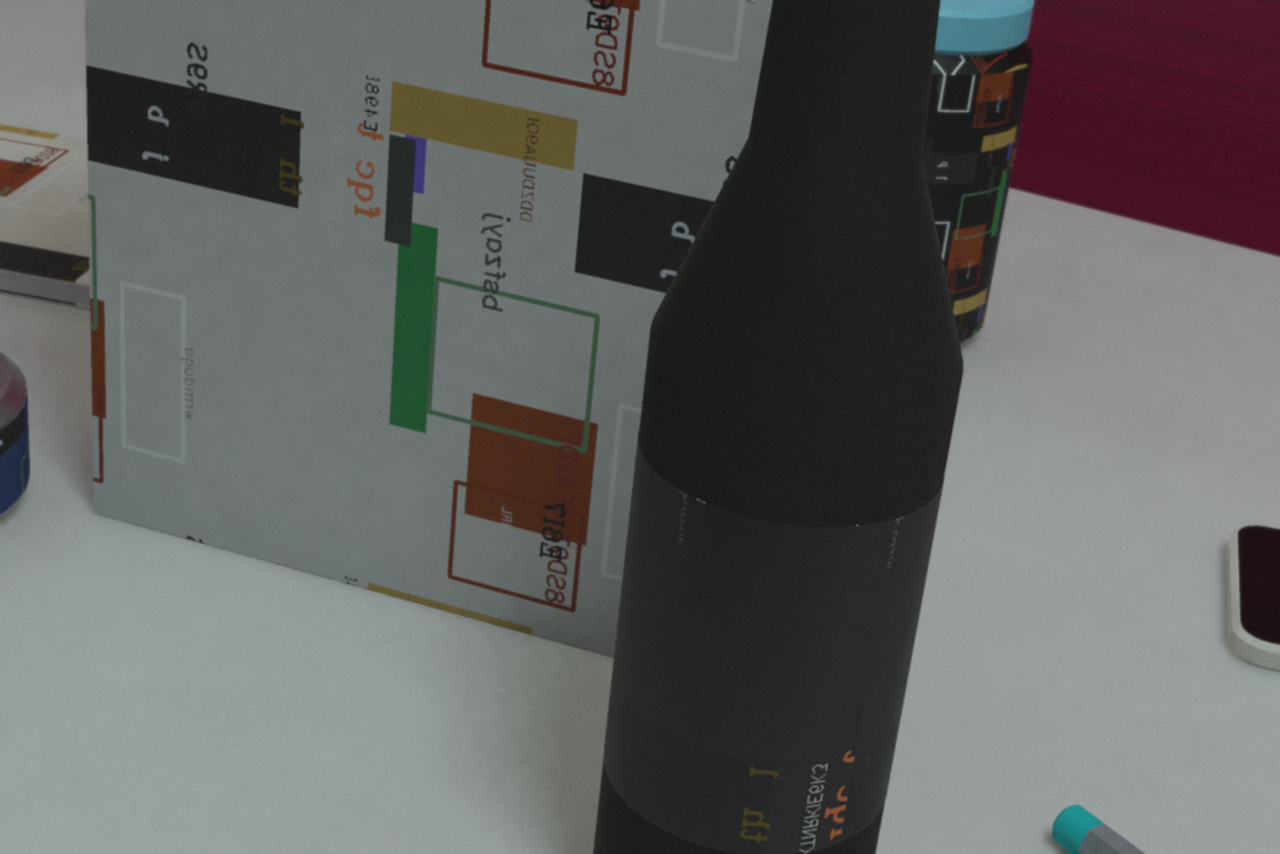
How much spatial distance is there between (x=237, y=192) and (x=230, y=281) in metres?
0.025

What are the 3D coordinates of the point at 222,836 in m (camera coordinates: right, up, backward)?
(-0.093, -0.091, -0.482)

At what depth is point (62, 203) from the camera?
0.776 metres

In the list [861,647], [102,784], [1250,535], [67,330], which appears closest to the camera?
[861,647]

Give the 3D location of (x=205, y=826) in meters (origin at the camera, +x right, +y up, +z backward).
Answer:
(-0.097, -0.089, -0.484)

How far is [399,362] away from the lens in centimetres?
54.7

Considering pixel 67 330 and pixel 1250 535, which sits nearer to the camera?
pixel 1250 535

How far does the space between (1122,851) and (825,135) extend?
7.97 inches

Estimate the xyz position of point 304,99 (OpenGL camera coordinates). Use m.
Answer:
(-0.081, 0.080, -0.526)

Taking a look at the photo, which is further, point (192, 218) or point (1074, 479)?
point (1074, 479)

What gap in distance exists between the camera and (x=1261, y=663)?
587mm

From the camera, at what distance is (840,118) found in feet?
1.235

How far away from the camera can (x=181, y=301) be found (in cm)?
56.2

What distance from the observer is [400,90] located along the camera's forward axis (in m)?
0.516

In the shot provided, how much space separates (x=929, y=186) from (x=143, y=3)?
0.941 ft

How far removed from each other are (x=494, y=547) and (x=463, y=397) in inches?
1.65

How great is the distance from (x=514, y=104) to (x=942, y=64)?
234mm

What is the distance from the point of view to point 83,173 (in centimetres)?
80.4

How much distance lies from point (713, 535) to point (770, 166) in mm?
69

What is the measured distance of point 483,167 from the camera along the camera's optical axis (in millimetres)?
517

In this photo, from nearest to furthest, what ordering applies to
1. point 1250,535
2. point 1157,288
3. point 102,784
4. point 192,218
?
point 102,784 → point 192,218 → point 1250,535 → point 1157,288

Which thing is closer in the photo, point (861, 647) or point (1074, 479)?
point (861, 647)

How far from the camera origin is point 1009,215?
0.888 meters
